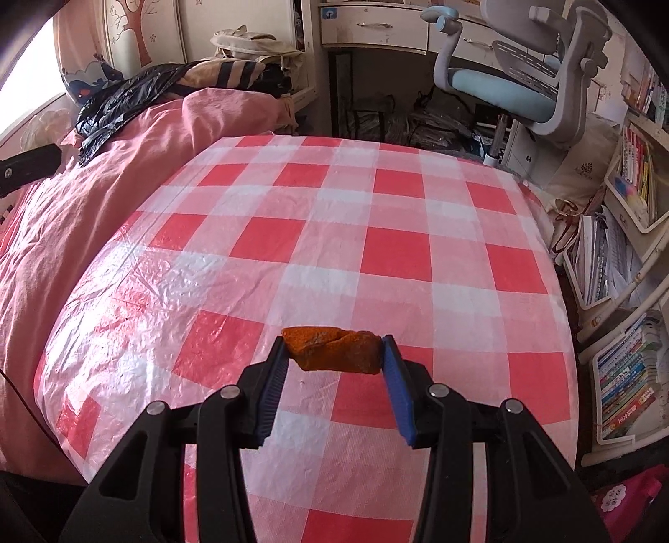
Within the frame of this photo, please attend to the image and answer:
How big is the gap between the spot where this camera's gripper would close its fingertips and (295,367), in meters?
0.034

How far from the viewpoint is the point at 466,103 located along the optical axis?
1.060m

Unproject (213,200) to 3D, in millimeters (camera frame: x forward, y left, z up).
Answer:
(260, 137, 92)

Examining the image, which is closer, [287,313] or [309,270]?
[287,313]

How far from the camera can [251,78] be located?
0.509 m

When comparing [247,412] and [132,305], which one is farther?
[132,305]

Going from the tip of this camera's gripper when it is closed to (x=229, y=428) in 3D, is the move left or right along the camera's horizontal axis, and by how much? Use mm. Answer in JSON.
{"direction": "left", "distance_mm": 31}

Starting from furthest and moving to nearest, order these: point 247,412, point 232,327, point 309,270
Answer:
point 309,270 → point 232,327 → point 247,412

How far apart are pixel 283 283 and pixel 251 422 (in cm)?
12.8

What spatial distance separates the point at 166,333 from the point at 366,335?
149mm

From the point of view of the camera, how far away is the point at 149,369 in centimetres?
14.1

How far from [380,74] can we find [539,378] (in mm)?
1574

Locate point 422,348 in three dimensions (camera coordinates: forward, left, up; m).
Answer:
(0.151, -0.055, -0.042)

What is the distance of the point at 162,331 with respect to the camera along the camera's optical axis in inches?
6.33

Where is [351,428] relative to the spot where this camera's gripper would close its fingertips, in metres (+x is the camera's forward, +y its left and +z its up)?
(-0.005, -0.008, -0.044)

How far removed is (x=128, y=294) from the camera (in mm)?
182

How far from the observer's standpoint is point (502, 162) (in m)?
0.894

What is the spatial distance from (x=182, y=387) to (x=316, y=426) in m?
0.091

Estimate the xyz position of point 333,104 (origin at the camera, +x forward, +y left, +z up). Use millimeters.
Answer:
(989, 4, 819)

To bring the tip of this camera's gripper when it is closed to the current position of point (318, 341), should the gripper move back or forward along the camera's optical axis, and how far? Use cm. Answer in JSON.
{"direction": "back", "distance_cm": 2.2}

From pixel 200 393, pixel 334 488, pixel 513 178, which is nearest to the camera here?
pixel 334 488

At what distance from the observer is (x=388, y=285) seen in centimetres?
18.3

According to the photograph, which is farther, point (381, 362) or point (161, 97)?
point (161, 97)

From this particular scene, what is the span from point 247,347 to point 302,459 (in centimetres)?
7.8

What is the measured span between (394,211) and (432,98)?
130.4 cm

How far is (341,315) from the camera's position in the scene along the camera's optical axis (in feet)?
0.554

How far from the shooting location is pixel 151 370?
5.57 inches
